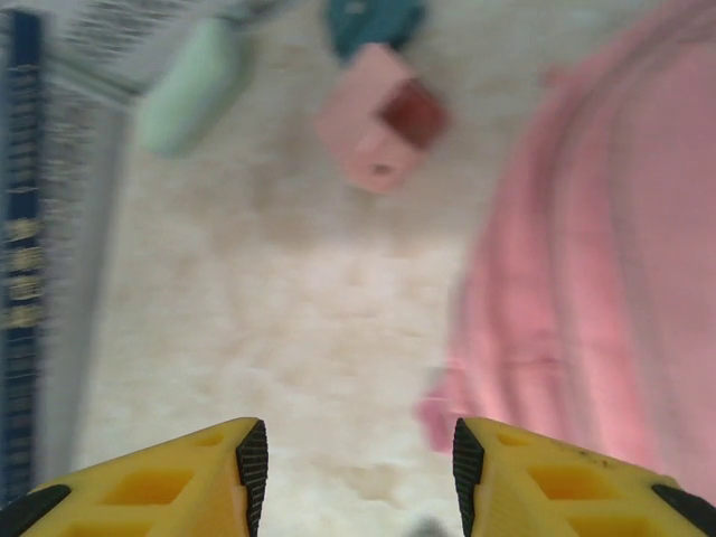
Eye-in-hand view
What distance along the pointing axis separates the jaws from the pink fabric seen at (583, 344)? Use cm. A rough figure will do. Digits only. 11
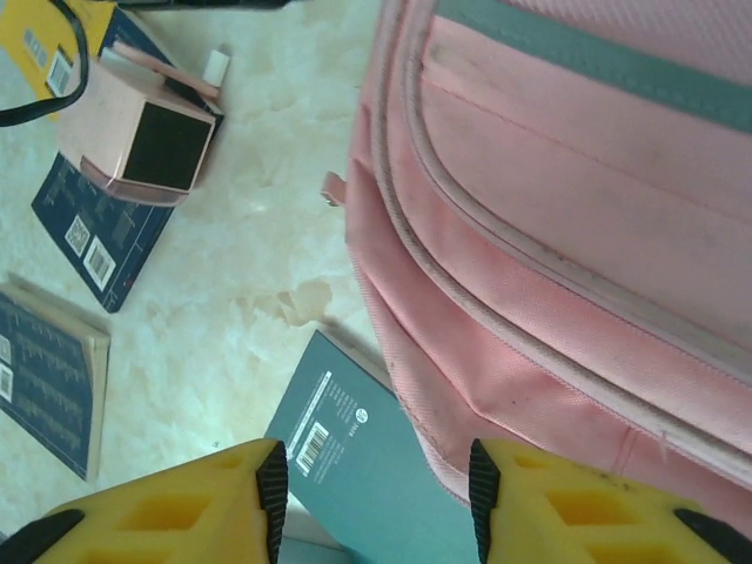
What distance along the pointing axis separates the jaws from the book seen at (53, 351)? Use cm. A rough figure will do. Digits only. 27
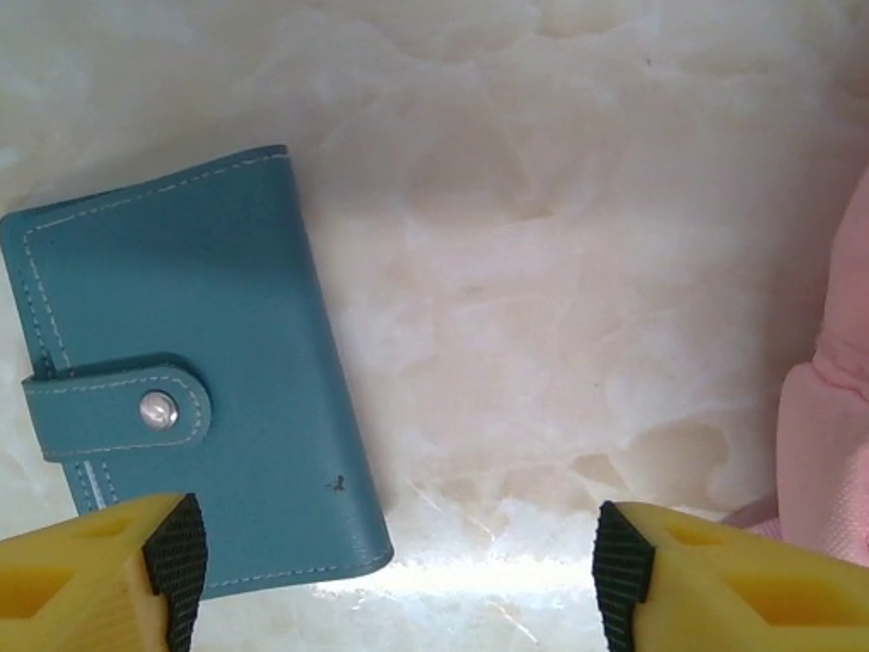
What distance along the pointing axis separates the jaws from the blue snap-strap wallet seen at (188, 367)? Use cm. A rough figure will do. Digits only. 7
